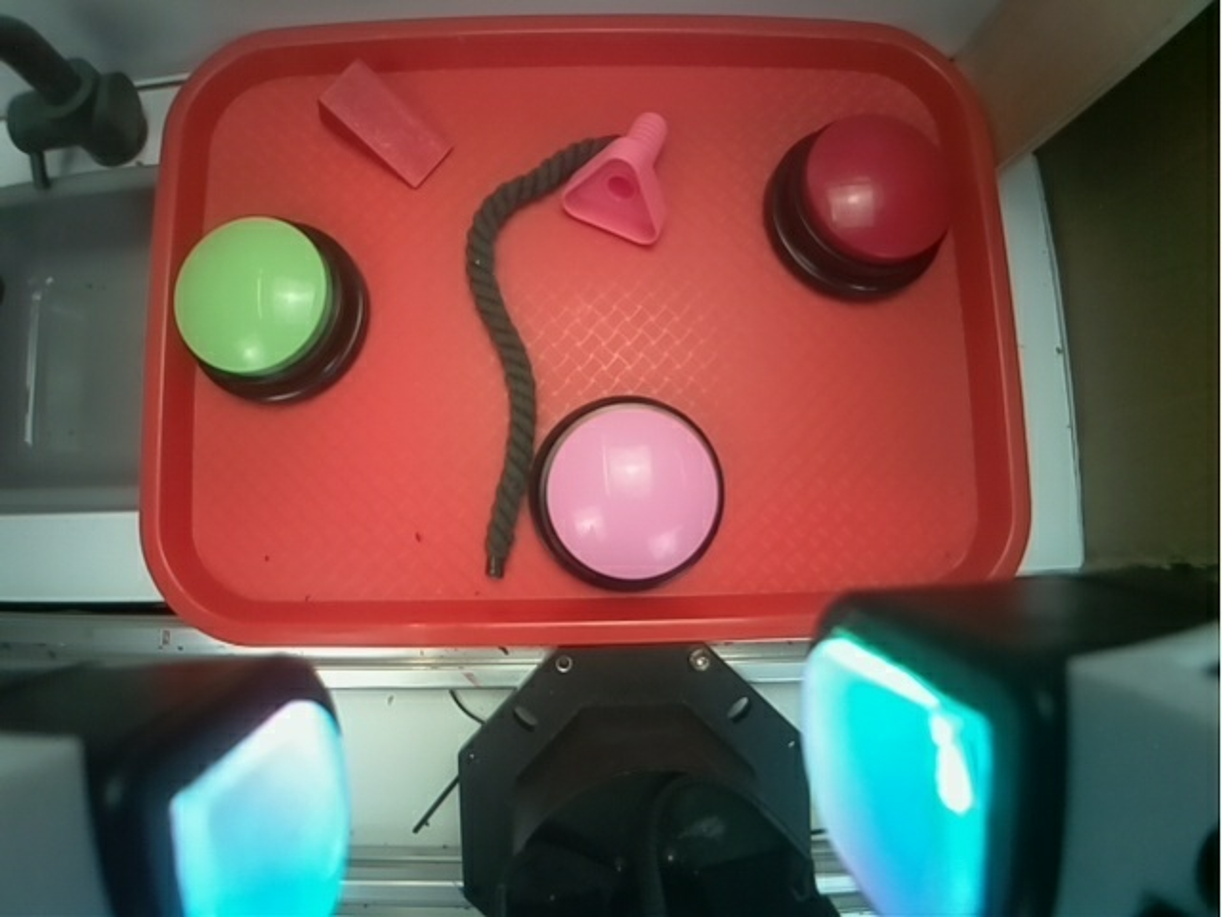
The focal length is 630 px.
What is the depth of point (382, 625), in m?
0.27
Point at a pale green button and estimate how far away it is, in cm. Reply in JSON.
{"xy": [252, 298], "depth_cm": 26.7}
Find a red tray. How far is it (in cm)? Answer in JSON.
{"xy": [802, 516], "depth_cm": 28.8}
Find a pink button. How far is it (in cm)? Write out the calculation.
Position in the image: (632, 488)
Endpoints: (628, 400), (628, 589)
Size in the image = 589 - 400 = 189 px
Real size ≈ 7.8 cm
Depth = focal length × real size / size in the image = 630 × 7.8 / 189 = 26.0 cm
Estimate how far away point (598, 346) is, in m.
0.29
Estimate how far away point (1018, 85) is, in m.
0.27
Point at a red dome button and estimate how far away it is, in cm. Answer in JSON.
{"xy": [873, 188], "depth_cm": 26.5}
